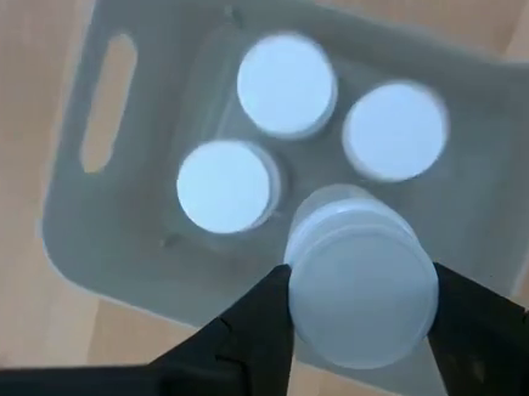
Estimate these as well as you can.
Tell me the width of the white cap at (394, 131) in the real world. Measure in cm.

3.9 centimeters

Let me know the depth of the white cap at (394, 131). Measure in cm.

14.6 centimeters

